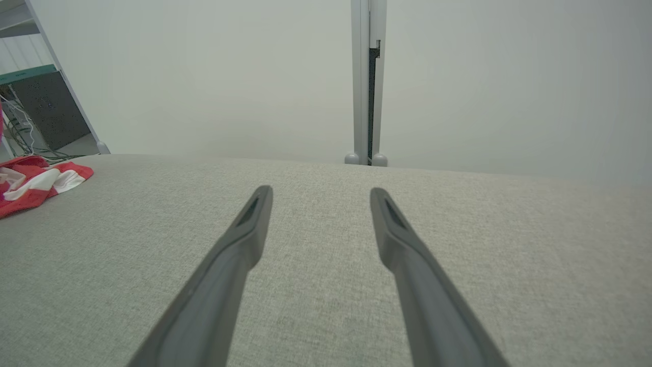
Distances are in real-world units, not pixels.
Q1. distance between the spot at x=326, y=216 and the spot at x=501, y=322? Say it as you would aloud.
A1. sixteen centimetres

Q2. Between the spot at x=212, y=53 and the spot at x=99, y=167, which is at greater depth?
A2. the spot at x=212, y=53

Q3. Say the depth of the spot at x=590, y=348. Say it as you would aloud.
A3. thirteen centimetres

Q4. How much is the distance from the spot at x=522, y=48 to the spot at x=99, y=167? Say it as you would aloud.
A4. seventy-nine centimetres

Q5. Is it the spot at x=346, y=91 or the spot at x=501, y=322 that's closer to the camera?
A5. the spot at x=501, y=322

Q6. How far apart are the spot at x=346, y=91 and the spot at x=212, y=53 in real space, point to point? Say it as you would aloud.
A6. thirty-five centimetres

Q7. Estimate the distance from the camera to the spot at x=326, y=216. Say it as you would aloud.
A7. twenty-five centimetres

